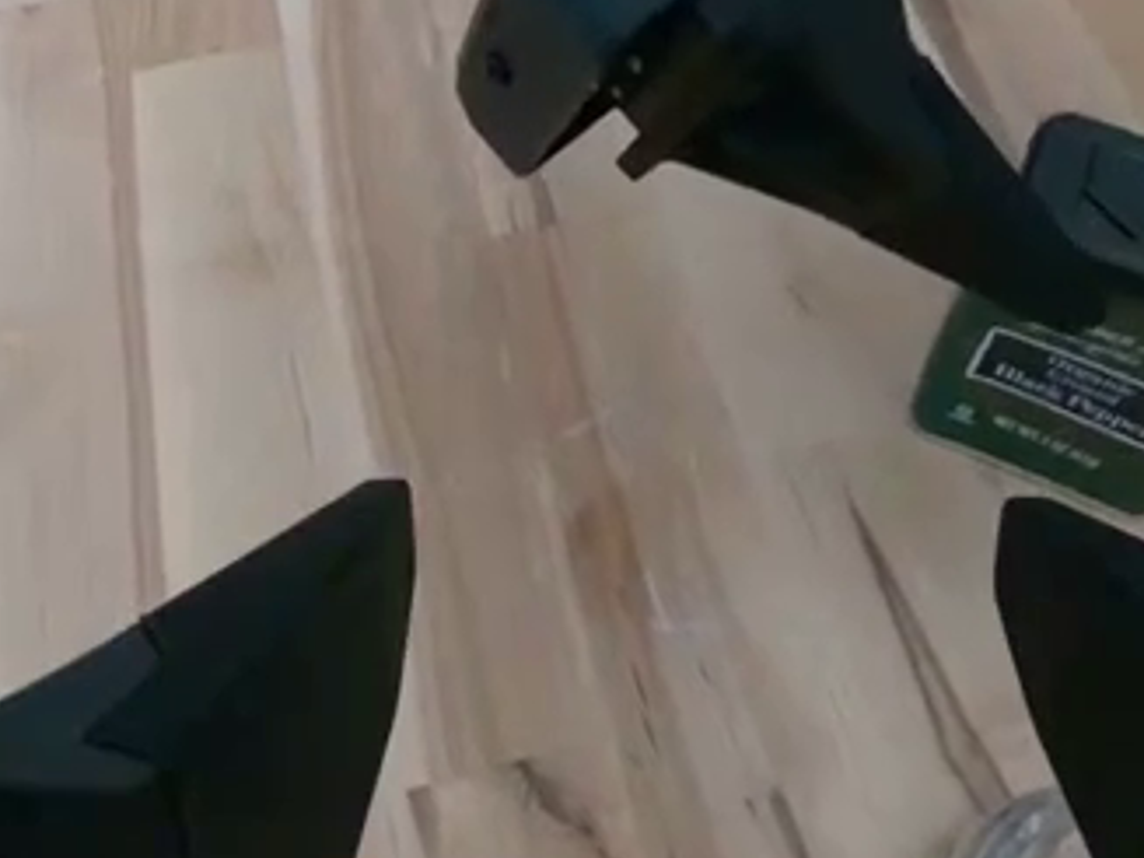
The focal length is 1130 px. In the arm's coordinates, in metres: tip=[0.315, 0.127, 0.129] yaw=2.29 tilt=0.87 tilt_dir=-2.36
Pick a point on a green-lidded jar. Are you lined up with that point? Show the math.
Green-lidded jar: at (1103, 407)
Where the gripper would land if it went straight down: (706, 772)
Offset right in the image: about 0.080 m
Offset up in the image: about 0.061 m
Image right, in the arm's axes = (cos(yaw), sin(yaw)) = (cos(2.29), sin(2.29)) = (-0.659, 0.752)
Image up, in the arm's axes = (-sin(yaw), cos(yaw)) = (-0.752, -0.659)
Move = offset right * image right + offset up * image up = 0.080 * (-0.659, 0.752) + 0.061 * (-0.752, -0.659) = (-0.099, 0.020) m
New position = tip + move = (0.315, 0.127) + (-0.099, 0.020) = (0.216, 0.147) m
Distance to move = sqrt((-0.099)^2 + 0.020^2) = 0.101 m
Lined up (within 0.02 m)? 0.101 >= 0.02, so no
